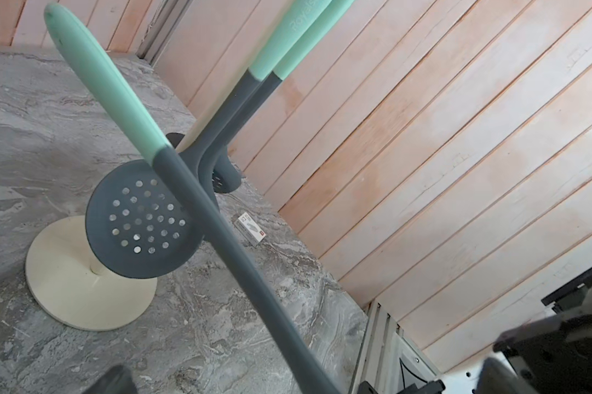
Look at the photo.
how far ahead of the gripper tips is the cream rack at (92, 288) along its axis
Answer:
~24.1 cm
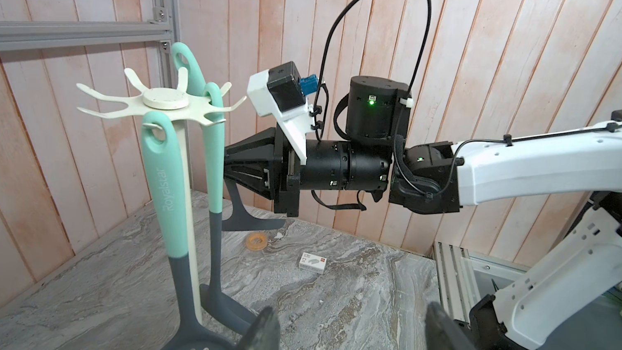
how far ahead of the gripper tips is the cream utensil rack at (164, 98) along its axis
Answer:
~12.4 cm
